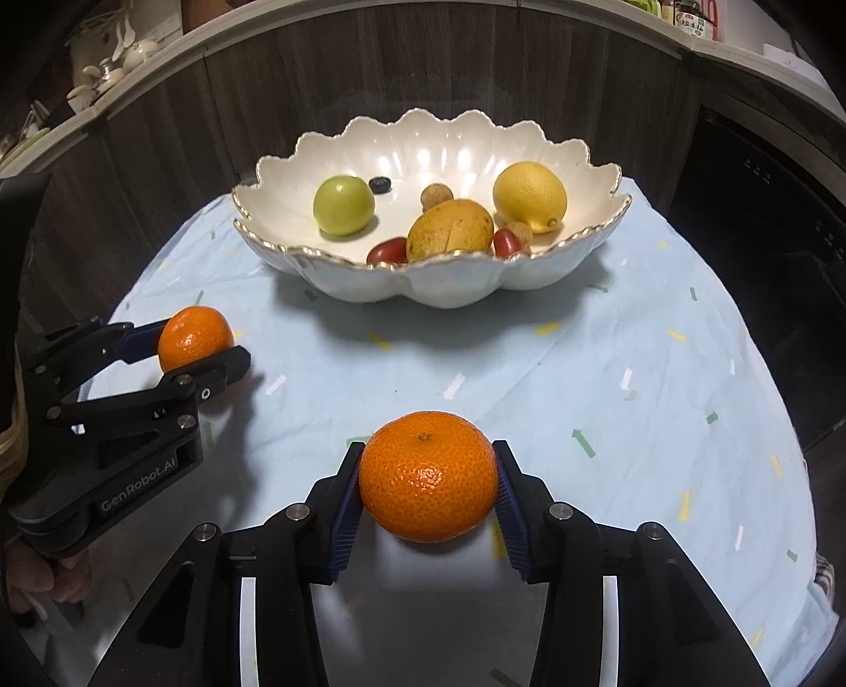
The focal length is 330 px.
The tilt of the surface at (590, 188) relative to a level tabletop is 57 deg.
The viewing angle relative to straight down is 39 deg.
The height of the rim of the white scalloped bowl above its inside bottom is 60mm.
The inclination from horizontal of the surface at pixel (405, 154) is 47 deg.
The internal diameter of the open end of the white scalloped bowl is 274mm.
